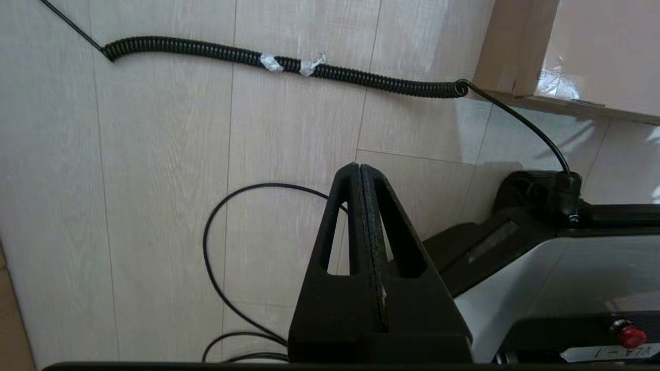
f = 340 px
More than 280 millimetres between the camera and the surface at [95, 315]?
Yes
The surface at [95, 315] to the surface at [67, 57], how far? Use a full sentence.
distance from the surface at [95, 315] to the surface at [67, 57] is roughly 467 millimetres
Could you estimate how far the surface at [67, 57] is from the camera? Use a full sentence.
The surface at [67, 57] is at a depth of 496 millimetres.
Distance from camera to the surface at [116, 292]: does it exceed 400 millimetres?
Yes
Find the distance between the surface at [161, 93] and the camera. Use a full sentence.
The z-distance from the camera to the surface at [161, 93] is 511 millimetres.
